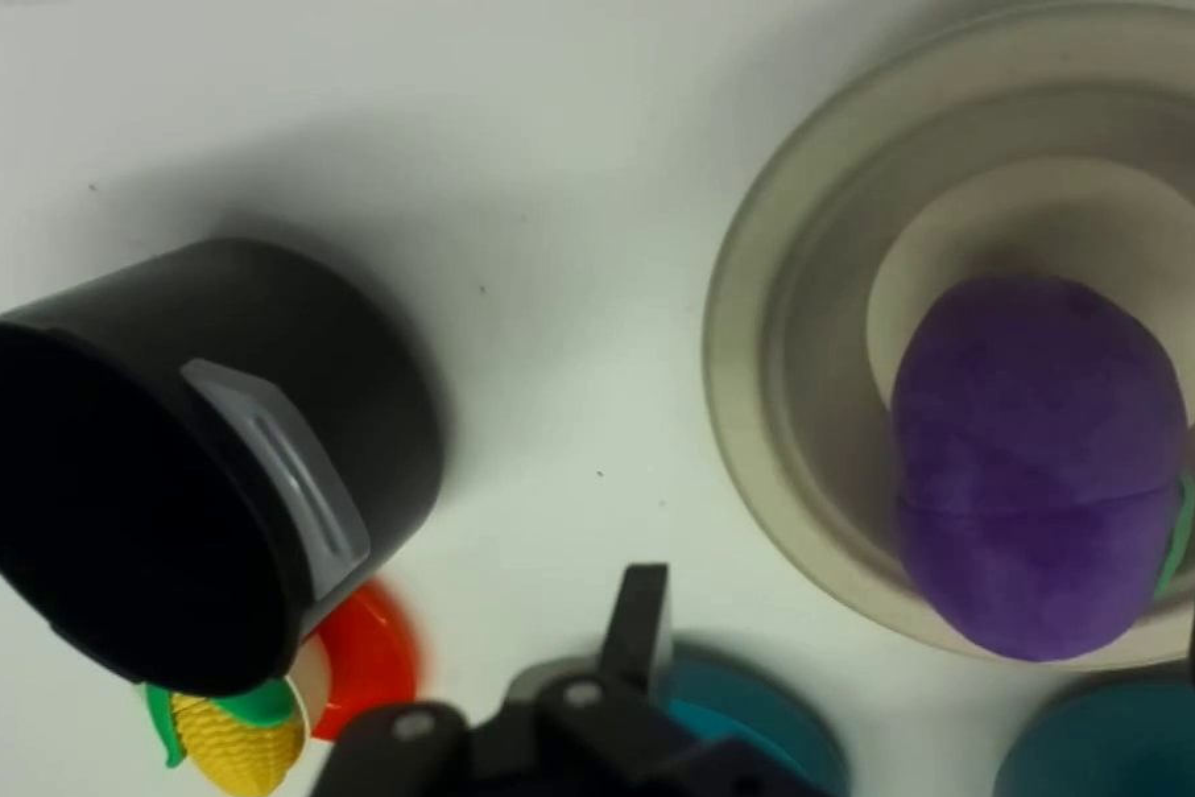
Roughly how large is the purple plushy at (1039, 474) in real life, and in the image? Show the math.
Real size: about 8.1 cm
Edges: (1039, 277), (1039, 660)
Size in the image = 660 - 277 = 383 px
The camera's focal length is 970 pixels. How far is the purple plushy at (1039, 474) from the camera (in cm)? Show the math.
Distance = focal length * real size / size in the image = 970 * 8.1 / 383 = 20.5 cm
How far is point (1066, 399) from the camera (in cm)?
18.6
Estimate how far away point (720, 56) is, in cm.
23.0
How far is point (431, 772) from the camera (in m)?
0.101
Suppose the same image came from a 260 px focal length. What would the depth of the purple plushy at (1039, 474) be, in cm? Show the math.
Distance = focal length * real size / size in the image = 260 * 8.1 / 383 = 5.5 cm
